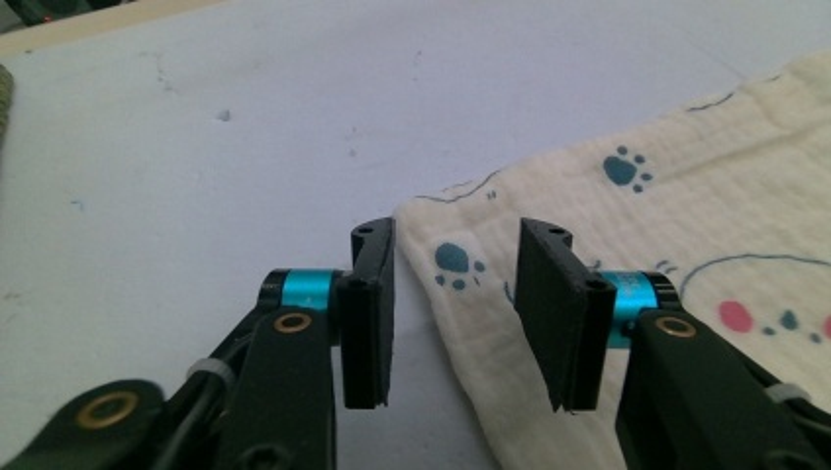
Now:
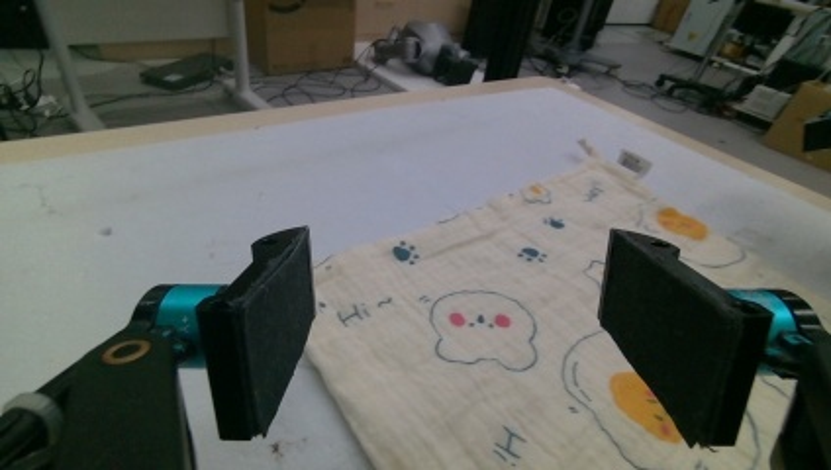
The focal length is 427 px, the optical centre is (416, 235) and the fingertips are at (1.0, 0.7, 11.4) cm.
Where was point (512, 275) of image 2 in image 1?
out of view
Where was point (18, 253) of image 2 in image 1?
[134, 146]
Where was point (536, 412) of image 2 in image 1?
out of view
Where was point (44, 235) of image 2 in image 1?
[160, 121]
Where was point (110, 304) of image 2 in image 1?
[228, 223]
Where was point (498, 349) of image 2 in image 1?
out of view
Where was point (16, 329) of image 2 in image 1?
[128, 253]
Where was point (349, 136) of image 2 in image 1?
out of view
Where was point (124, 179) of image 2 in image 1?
[247, 40]
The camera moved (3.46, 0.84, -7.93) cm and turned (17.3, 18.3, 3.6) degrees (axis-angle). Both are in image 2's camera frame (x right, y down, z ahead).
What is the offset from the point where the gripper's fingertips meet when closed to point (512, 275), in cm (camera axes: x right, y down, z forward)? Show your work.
Match in image 1: out of view, so can't triangulate
Estimated depth ≈ 24.5 cm
Right of the camera = (x − centre x) × depth / focal length = (512 − 416) × 24.5 / 427 = 5.5 cm
Down from the camera = (y − centre y) × depth / focal length = (275 − 235) × 24.5 / 427 = 2.3 cm
From the fingertips = (right, down, depth) − fingertips = (5.5, 2.3, 24.5) − (1.0, 0.7, 11.4) = (4.5, 1.6, 13.1) cm
Between the fingers? no
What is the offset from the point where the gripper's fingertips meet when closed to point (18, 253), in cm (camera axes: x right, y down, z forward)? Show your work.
Match in image 1: (134, 146)
Lens distortion: small
With the camera's turn undone = (134, 146) rotated by (-17.3, -18.3, -3.6) degrees = (-121, 299)
Shift in x = -121 − 18 = -139 px
Pixels from centre = -121 − 416 = -537 px
Depth = (focal length × move right − pixels from centre × move ahead) / shift = (427 × 3.46 − (-537) × (-7.93)) / (-139) = (1477.42 − 4258.41) / (-139) = -2780.99 / (-139) = 20.0 cm
Right of the camera ≈ -18.8 cm
Down from the camera ≈ 0.9 cm
From the fingertips = (right, down, depth) − fingertips = (-18.8, 0.9, 20.0) − (1.0, 0.7, 11.4) = (-19.8, 0.2, 8.6) cm
Between the fingers? no
